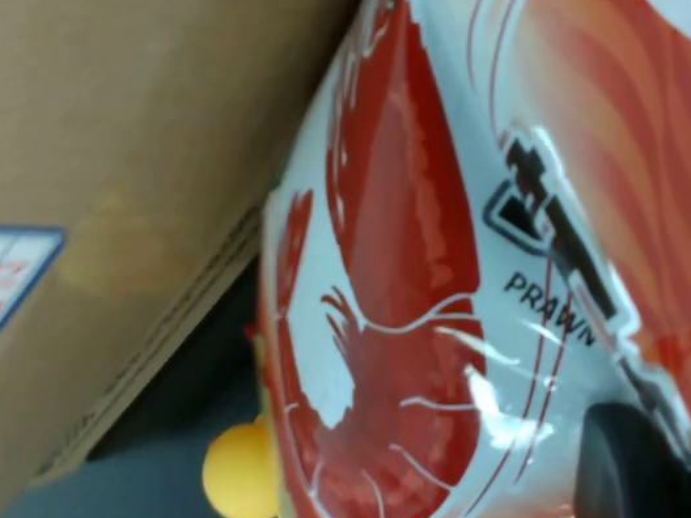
[request] Which sits in front relative to the camera, the spot at (x=165, y=144) or the spot at (x=232, y=208)?
[reply] The spot at (x=165, y=144).
[request] Which sits in front relative to the camera, the spot at (x=94, y=45) or the spot at (x=334, y=7)?
[reply] The spot at (x=94, y=45).
[request] Which sits in front relative to the camera, the spot at (x=68, y=22) or the spot at (x=76, y=182)?
[reply] The spot at (x=68, y=22).
[request] Estimate the camera's range to the spot at (x=554, y=448). Give it in cm. Roughly is fine. Spell it out.
[reply] Ten centimetres.
[request] What distance is there between the spot at (x=334, y=7) and the spot at (x=554, y=448) in cm? Roughly is fine. Spell it out.
[reply] Ten centimetres.
[request] How far are the spot at (x=232, y=208) and the spot at (x=68, y=22) from each other in cm? Roughly is fine. Spell it out.
[reply] Ten centimetres.
